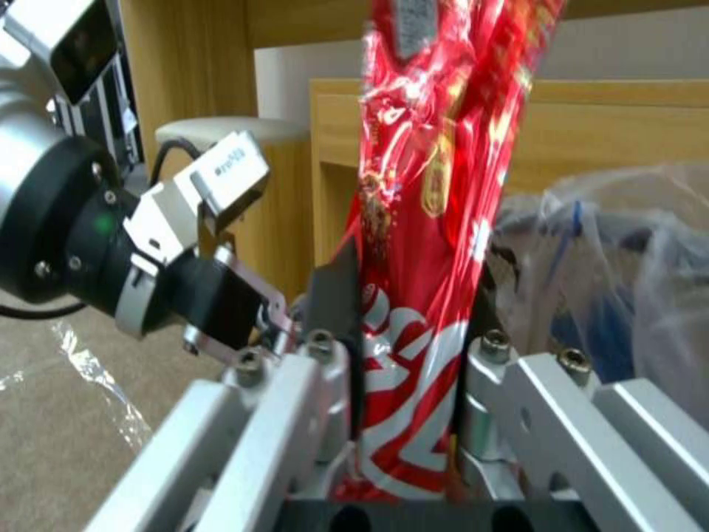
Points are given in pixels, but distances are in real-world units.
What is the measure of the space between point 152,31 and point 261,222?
600 millimetres

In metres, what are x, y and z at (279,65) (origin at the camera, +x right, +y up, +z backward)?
(-0.266, 0.539, -1.276)

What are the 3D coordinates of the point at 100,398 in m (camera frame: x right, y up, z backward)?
(-0.554, -0.214, -0.783)

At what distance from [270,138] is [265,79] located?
0.699 metres

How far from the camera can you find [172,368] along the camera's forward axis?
0.856 metres

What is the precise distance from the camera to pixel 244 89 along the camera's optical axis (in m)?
1.199

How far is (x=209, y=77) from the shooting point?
110.6 centimetres

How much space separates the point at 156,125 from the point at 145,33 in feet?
0.578

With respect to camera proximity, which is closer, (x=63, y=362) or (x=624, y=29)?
(x=624, y=29)

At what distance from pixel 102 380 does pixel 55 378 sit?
0.415ft

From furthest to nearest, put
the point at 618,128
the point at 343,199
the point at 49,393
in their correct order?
the point at 49,393
the point at 343,199
the point at 618,128

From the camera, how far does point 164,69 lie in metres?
1.004

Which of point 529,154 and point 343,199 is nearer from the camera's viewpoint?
point 529,154

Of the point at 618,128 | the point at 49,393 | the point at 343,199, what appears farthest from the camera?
the point at 49,393

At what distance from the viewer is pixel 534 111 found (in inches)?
13.72

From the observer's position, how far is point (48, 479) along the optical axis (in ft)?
2.045

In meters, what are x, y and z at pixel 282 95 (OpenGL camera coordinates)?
(-0.259, 0.464, -1.294)

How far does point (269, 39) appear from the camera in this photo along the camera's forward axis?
1142mm

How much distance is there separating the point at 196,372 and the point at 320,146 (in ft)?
1.783

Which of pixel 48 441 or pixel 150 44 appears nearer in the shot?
pixel 48 441

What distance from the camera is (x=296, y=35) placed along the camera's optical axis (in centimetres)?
106.1

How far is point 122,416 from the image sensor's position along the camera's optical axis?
0.734 meters

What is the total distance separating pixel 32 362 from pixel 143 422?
0.445 metres
